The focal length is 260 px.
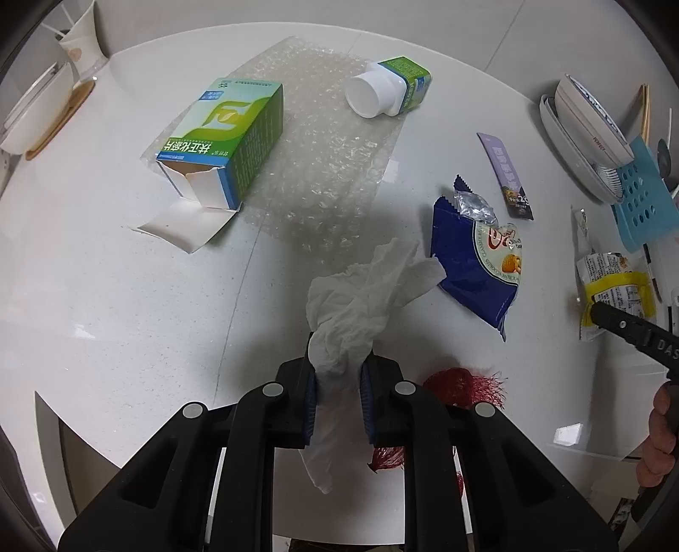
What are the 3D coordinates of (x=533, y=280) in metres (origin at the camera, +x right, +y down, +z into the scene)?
(0.157, 0.001, 0.166)

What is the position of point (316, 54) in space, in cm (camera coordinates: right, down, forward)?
(-2.3, -25.2, 21.2)

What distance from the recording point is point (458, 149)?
191mm

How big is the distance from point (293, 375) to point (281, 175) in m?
0.129

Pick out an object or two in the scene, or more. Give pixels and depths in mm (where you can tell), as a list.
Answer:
- blue cookie packet (475, 263): 130 mm
- white bottle (386, 91): 151 mm
- crumpled white tissue (365, 293): 104 mm
- paper cup (81, 43)
- red net (458, 382)
- green box (221, 140): 107 mm

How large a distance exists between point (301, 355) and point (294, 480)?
7.8 centimetres

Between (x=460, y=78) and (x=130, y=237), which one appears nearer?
(x=130, y=237)

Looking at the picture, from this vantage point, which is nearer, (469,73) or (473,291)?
(473,291)

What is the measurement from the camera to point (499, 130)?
0.213m

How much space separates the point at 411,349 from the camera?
0.468 feet

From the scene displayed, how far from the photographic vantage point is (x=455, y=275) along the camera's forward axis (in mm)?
137

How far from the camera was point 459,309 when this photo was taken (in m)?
0.152

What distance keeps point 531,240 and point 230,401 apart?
9.91 inches

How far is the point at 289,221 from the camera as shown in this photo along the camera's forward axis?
15.5 centimetres

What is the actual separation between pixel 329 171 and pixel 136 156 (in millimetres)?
173

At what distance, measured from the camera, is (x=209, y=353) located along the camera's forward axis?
131mm

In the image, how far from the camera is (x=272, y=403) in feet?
0.228

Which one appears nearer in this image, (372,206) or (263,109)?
(263,109)
